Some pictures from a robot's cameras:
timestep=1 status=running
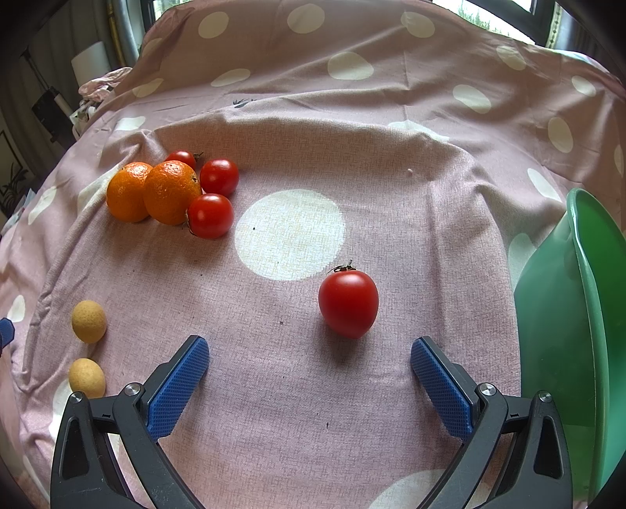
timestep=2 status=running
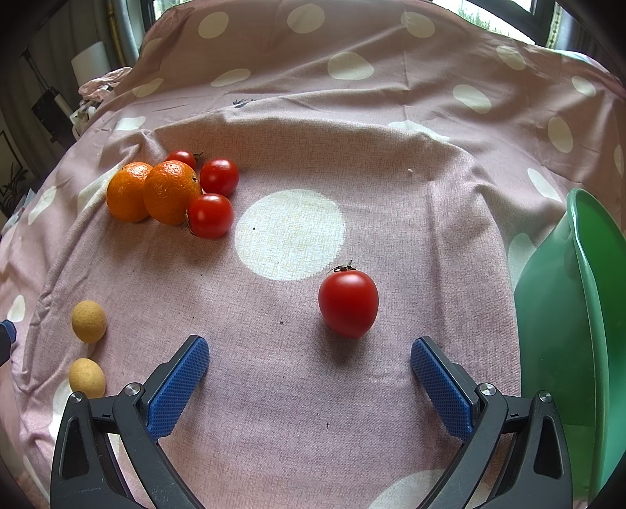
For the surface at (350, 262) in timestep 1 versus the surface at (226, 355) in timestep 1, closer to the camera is the surface at (226, 355) in timestep 1.
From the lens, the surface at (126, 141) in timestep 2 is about 0.151m away.
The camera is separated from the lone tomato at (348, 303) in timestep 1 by 0.099m.
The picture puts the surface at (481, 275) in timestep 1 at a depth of 0.101m.
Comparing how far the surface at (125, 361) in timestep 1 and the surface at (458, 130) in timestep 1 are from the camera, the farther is the surface at (458, 130) in timestep 1.
